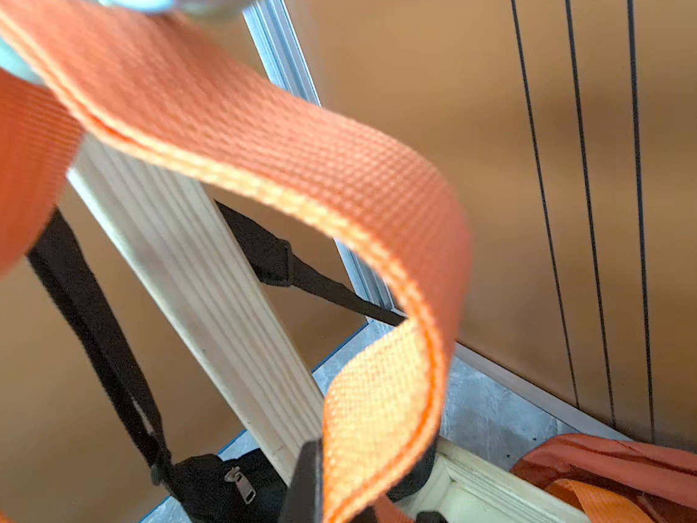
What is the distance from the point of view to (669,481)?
354 mm

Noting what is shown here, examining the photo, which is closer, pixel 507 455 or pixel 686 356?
pixel 686 356

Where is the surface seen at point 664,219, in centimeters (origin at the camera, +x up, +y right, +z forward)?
(2.9, 22.1, 30.1)

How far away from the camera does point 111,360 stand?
207mm

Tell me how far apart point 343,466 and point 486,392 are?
19.44 inches

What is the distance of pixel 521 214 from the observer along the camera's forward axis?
0.397 metres

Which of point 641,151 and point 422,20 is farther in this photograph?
point 422,20

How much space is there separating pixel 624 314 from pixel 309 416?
28.8 cm

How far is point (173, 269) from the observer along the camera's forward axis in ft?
0.626

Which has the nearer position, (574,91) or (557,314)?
(574,91)

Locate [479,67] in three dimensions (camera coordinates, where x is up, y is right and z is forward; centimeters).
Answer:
(15.2, 10.9, 34.1)

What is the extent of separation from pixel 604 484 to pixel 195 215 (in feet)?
1.287

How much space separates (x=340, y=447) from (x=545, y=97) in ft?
1.019

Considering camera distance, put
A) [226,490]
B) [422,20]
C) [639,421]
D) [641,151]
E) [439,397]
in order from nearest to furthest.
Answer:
[439,397] → [641,151] → [226,490] → [422,20] → [639,421]

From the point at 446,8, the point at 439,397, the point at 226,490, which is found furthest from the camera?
the point at 446,8

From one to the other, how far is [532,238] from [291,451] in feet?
0.940

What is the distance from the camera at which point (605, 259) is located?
35.5 cm

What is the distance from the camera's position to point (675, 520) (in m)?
0.352

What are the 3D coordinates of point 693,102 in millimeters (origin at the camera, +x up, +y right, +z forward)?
(88, 203, 248)

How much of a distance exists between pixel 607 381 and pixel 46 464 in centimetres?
65.5

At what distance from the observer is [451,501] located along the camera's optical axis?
1.405 feet

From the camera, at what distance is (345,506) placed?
0.074m

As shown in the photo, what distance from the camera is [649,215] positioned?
0.306 m
